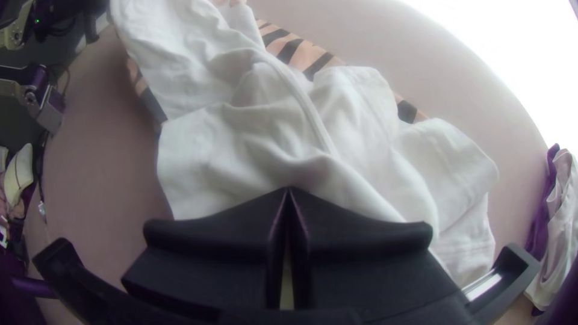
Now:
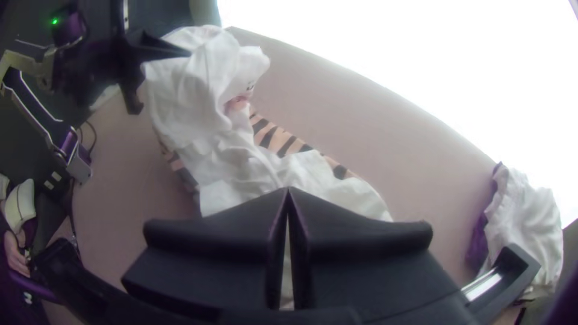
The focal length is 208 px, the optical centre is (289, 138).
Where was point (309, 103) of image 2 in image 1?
[347, 19]
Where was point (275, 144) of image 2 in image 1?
[301, 59]
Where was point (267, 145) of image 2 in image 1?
[287, 59]
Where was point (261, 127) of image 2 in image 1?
[279, 37]
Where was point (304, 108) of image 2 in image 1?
[342, 23]
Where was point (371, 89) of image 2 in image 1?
[423, 20]
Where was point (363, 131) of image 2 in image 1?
[424, 63]
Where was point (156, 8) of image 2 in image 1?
out of view
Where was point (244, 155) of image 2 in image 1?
[248, 57]
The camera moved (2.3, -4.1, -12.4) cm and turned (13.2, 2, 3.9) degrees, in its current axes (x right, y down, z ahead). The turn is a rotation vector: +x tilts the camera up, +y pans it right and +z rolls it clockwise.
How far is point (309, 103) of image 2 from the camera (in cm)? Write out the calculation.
In image 1: (347, 19)
Lens distortion: too large to triangulate
Depth ≈ 40.0 cm
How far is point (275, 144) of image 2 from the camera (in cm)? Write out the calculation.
In image 1: (301, 59)
Lens distortion: small
Without the rotation = (301, 59) rotated by (-13.2, -2, -3.9) degrees = (290, 110)
Shift in y = 110 - 144 = -34 px
Pixels from centre = 110 - 138 = -28 px
Depth = (focal length × move down - pixels from centre × move ahead) / shift = (208 × (-4.1) - (-28) × (-12.4)) / (-34) = (-852.8 - 347.2) / (-34) = -1200 / (-34) = 35.3 cm
